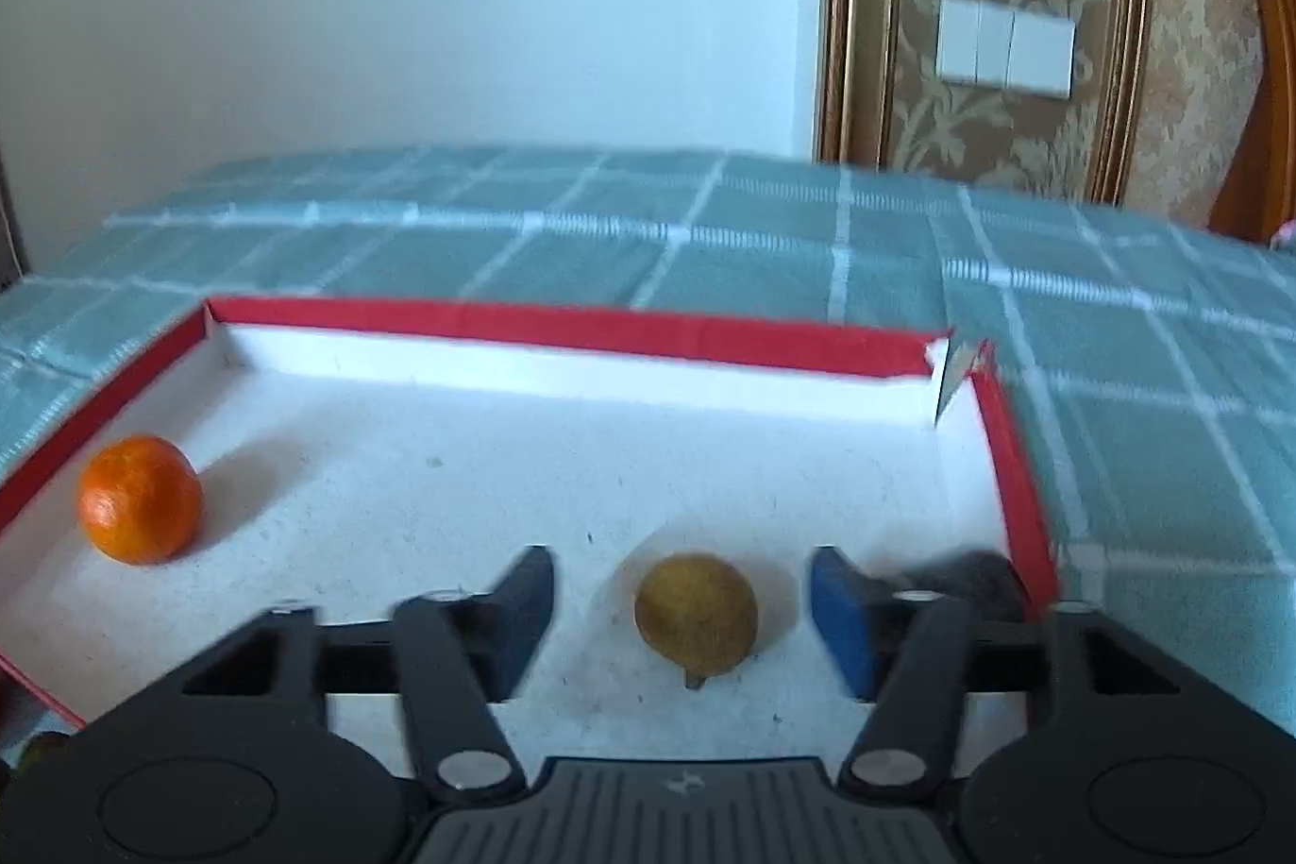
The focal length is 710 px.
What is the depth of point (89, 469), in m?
0.168
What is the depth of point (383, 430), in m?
0.240
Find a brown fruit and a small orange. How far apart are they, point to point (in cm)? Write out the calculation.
Brown fruit: pixel (695, 613), depth ≈ 15.6 cm
Small orange: pixel (140, 499), depth ≈ 16.8 cm
Difference across the image ≈ 17.1 cm
Depth difference = 16.8 - 15.6 = 1.2 cm
Straight-line distance = √(difference across the image² + depth difference²) = √(17.1² + 1.2²) = 17.1 cm
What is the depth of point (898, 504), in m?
0.211
